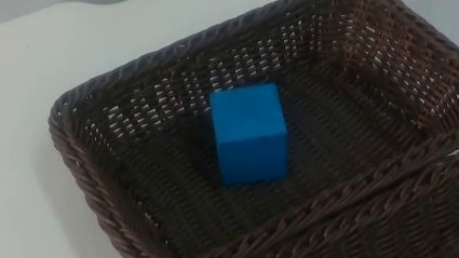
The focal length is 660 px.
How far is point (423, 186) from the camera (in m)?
0.435
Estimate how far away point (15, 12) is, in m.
0.650
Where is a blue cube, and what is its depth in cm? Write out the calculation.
Location: (248, 132)
Edge pixels: (244, 86), (257, 181)
Size in pixels = sqrt((257 - 244)^2 + (181 - 86)^2) = 96 px
Physical size: about 7.1 cm
Depth = focal length * physical size / size in pixels = 660 * 7.1 / 96 = 48.8 cm
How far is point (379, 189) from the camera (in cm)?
43.2
